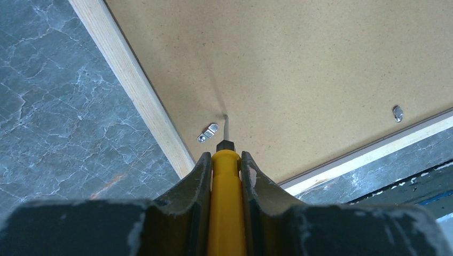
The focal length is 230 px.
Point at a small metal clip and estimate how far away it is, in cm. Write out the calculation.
Pixel: (207, 134)
Edges: (199, 142), (217, 124)
Span in the image = √((217 - 199)² + (142 - 124)²) = 25 px
Physical span ≈ 2.2 cm
Depth = focal length × physical span / span in the image = 230 × 2.2 / 25 = 20.2 cm
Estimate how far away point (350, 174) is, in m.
0.28
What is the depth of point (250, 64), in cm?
18.0
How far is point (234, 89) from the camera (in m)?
0.19
